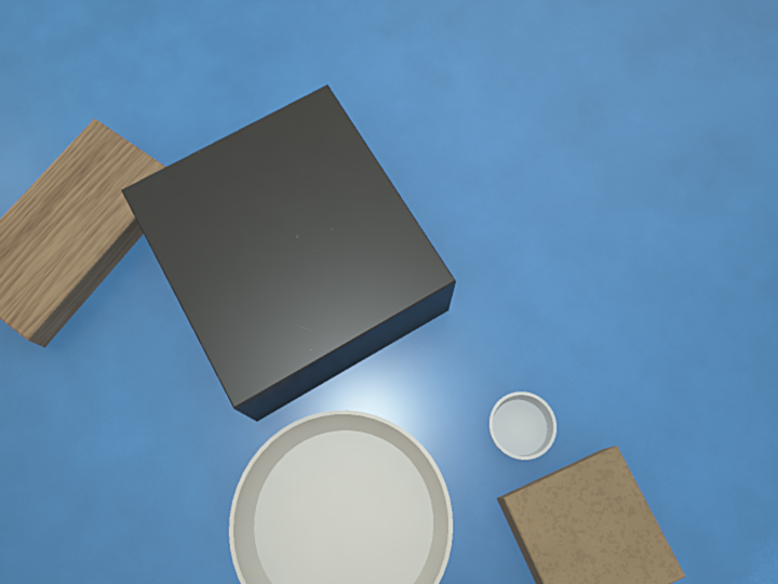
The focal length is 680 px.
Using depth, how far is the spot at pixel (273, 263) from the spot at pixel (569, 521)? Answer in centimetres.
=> 20.3
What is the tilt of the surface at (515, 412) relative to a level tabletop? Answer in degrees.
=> 0
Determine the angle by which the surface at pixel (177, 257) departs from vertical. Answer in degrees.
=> 90
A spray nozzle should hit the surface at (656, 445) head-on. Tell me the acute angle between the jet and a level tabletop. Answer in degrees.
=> 90
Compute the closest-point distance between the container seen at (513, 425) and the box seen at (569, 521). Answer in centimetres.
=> 1.1
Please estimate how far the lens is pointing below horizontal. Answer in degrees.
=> 73
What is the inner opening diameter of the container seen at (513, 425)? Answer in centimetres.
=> 3.4
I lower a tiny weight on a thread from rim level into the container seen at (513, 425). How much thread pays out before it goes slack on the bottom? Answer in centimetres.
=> 1.1
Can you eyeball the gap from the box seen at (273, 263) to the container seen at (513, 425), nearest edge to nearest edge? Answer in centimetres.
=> 6.1
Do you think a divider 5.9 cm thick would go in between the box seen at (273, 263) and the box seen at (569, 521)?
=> yes
